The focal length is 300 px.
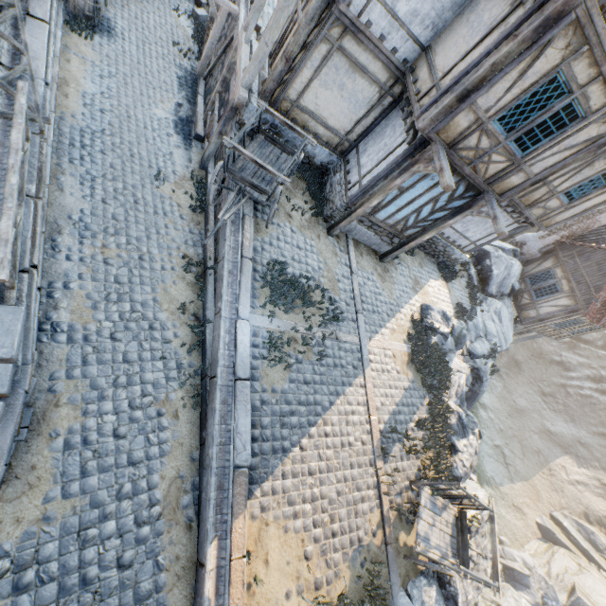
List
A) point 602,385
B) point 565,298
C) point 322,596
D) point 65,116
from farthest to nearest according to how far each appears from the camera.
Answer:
1. point 602,385
2. point 565,298
3. point 65,116
4. point 322,596

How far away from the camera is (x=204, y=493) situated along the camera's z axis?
562 centimetres

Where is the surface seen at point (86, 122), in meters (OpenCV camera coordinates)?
(-6.55, -5.46, 9.17)

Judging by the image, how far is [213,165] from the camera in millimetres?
11133

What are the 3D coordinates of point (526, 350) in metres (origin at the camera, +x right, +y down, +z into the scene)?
(27.07, 5.78, 36.62)

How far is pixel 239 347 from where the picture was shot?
671 cm

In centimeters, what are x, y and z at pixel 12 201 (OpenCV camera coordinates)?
(-406, -143, 424)

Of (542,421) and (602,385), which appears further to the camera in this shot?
(602,385)

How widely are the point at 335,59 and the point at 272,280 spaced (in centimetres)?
596

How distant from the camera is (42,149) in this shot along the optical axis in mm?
5816

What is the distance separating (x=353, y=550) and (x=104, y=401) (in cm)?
623

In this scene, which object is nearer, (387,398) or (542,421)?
(387,398)

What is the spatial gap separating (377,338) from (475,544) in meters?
6.40

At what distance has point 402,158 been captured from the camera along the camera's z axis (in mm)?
8125

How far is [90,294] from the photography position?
6707 millimetres

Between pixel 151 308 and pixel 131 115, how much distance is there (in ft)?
25.1

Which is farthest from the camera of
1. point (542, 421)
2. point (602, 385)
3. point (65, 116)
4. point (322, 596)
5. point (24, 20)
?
point (602, 385)

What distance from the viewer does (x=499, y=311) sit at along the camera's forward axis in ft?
53.0

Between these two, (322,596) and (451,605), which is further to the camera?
(451,605)

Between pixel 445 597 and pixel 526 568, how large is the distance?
2387 cm

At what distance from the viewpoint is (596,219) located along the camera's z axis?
1648cm

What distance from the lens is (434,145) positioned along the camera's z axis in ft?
24.2

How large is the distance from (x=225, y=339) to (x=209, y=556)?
12.5 feet
